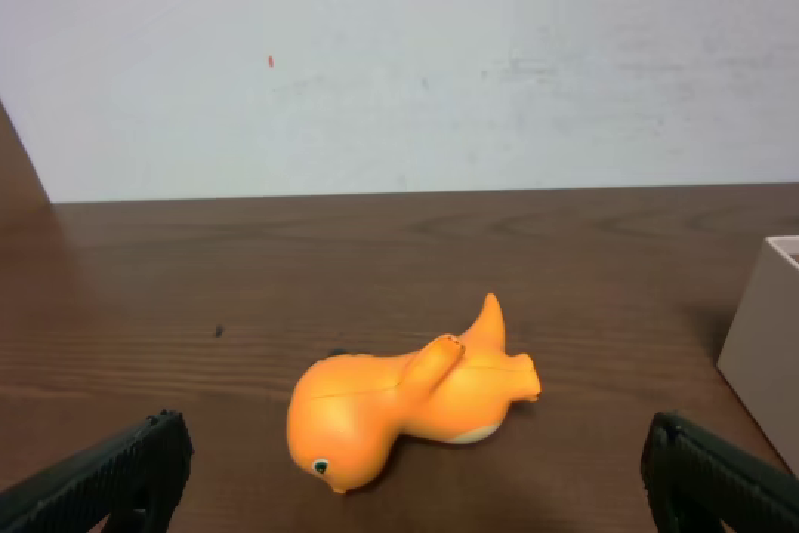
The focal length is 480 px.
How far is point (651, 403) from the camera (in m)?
0.31
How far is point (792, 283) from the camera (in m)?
0.25
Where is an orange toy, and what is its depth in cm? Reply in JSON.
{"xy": [437, 393], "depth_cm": 25.1}
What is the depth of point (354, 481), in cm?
24.4
